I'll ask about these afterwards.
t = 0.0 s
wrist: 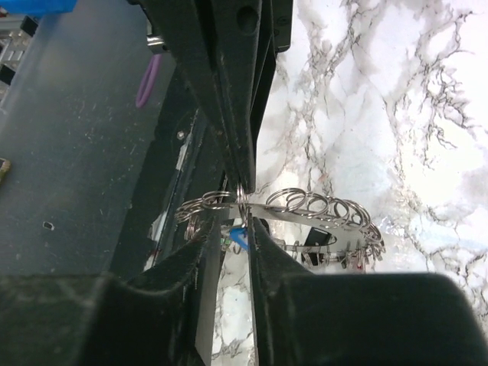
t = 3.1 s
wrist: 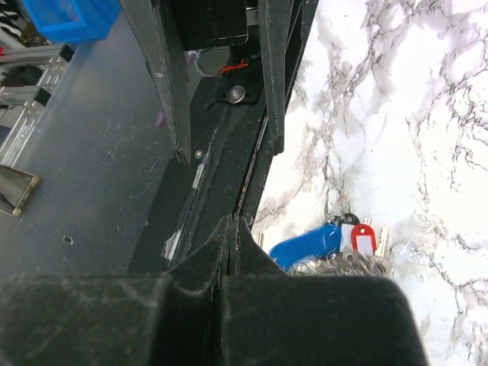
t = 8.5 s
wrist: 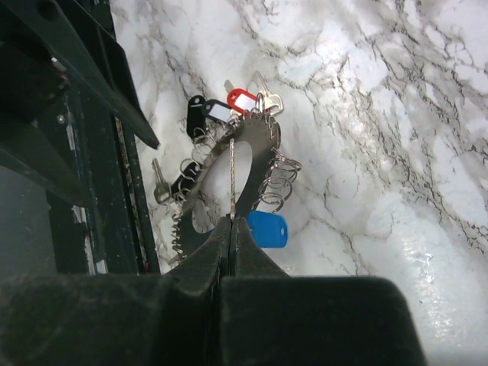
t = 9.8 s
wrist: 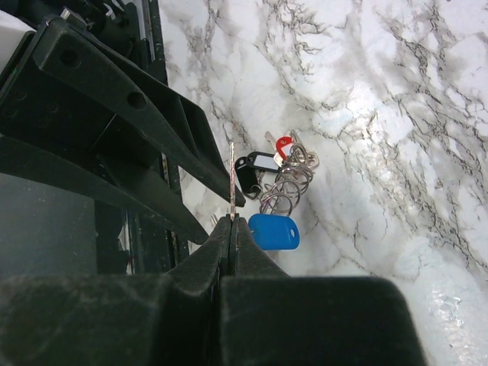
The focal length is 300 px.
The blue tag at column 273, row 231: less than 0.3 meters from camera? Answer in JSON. {"estimate": true}
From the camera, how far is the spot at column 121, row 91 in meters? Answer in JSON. {"estimate_m": 0.146}
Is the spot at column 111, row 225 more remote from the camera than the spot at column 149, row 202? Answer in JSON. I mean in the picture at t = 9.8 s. {"estimate": true}
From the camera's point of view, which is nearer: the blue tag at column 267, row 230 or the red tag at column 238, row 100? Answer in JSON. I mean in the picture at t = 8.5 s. {"estimate": "blue tag"}
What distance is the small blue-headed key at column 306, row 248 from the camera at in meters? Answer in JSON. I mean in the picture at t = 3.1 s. {"estimate_m": 0.302}
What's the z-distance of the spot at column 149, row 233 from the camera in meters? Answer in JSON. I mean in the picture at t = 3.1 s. {"estimate_m": 0.401}
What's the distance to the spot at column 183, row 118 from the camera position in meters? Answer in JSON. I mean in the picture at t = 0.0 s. {"estimate_m": 0.425}
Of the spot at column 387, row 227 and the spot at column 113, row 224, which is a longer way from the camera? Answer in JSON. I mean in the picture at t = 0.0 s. {"estimate": "spot at column 113, row 224"}
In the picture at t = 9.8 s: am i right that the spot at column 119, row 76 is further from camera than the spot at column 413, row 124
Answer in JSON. {"estimate": false}
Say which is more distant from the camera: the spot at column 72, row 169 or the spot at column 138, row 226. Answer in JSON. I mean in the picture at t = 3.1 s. {"estimate": "spot at column 72, row 169"}
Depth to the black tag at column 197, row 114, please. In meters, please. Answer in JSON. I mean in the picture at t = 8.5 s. {"estimate_m": 0.326}
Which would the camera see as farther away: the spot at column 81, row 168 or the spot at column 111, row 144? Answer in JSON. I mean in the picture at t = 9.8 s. {"estimate": "spot at column 111, row 144"}
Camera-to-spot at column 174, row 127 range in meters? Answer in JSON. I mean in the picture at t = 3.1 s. {"estimate_m": 0.128}
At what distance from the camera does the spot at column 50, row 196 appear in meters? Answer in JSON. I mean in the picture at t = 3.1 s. {"estimate_m": 0.514}
